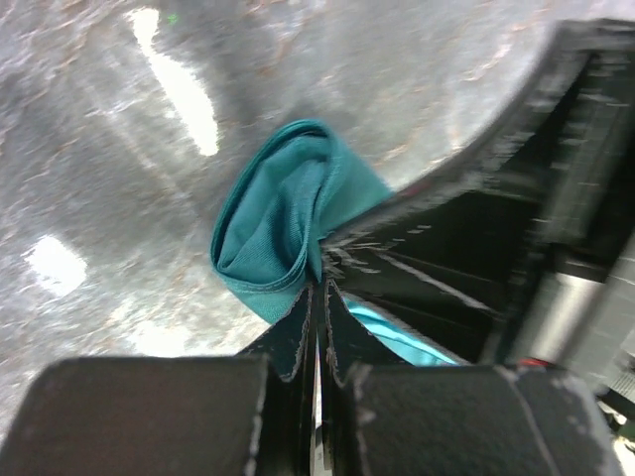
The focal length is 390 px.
At what distance from the camera does the spot at x=439, y=291 appear? In cm, please. Number only. -> 12.9
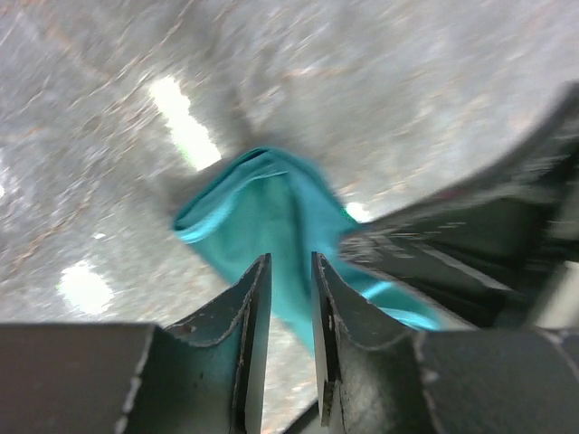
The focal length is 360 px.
At what distance from the camera does the spot at x=488, y=215 appear? In cm, please. Number only. -> 13.8
